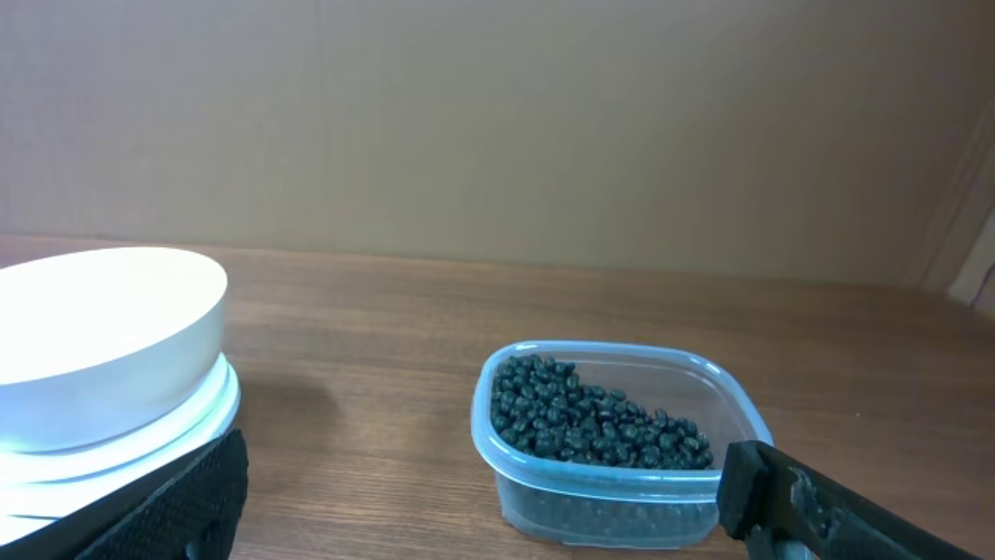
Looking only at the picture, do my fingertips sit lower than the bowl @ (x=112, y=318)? Yes.
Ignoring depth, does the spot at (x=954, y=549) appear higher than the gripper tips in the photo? No.
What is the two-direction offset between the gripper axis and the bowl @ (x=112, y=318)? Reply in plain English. The alignment correction needed for the bowl @ (x=112, y=318) in the gripper's frame is 0.285 meters left and 0.110 meters down.
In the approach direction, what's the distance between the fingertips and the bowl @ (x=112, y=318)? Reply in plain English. 0.253 meters along the approach axis.
